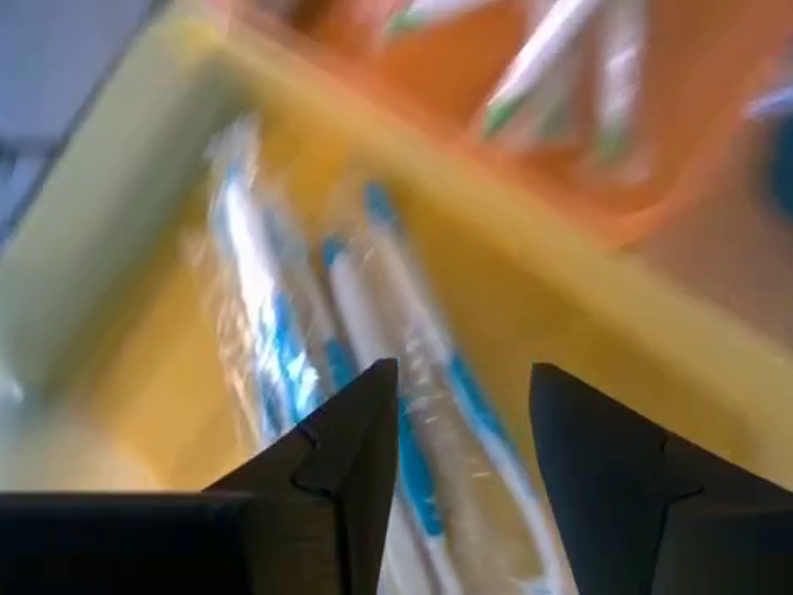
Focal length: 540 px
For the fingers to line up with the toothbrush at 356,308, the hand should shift three centimetres to the left.
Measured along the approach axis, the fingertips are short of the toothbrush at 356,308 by nine centimetres.
